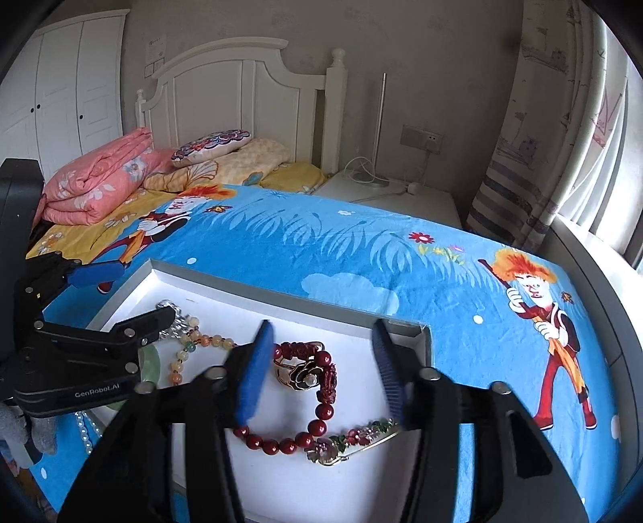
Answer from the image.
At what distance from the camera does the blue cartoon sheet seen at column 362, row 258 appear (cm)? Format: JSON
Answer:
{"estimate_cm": 30.0}
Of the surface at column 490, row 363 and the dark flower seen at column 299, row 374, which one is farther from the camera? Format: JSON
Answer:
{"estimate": "surface at column 490, row 363"}
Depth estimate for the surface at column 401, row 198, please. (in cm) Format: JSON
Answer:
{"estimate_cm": 84.0}
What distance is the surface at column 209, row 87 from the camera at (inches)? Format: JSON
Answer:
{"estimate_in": 38.1}
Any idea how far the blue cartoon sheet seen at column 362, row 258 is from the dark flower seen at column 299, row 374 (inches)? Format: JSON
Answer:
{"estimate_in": 7.0}
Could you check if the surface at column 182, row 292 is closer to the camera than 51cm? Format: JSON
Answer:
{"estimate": true}
